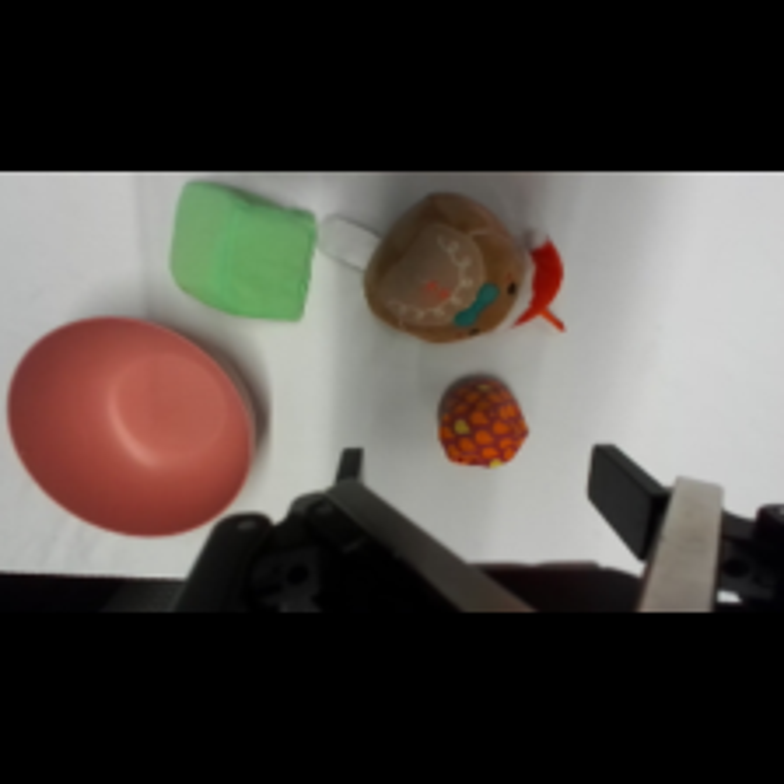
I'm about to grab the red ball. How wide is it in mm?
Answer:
64 millimeters, roughly.
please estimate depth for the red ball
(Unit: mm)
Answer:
That's 316 millimeters.
